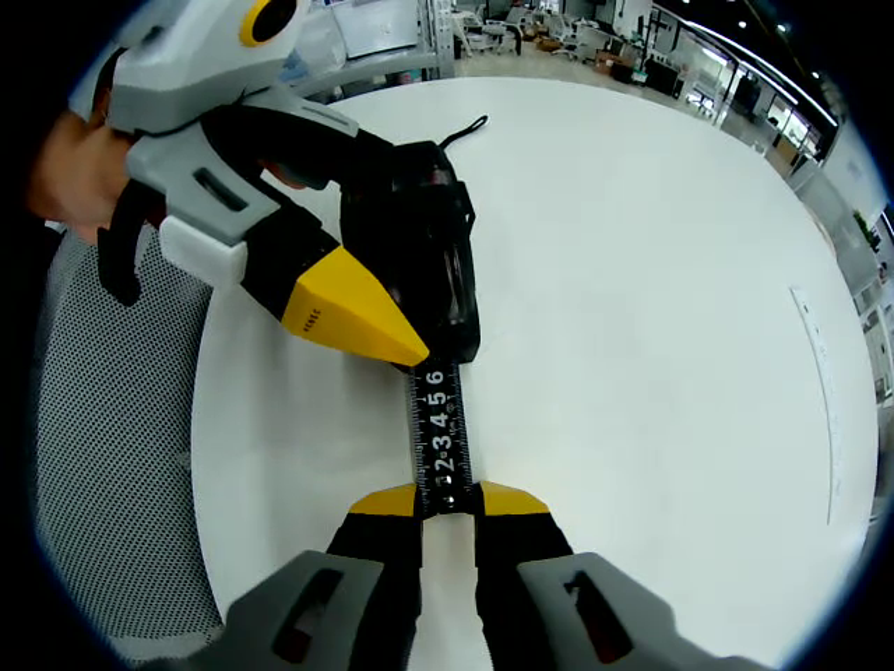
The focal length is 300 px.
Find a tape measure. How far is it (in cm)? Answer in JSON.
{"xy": [439, 436], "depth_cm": 11.9}
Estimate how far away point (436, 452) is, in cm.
11.7
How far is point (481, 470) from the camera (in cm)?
12.6
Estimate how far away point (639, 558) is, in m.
0.10
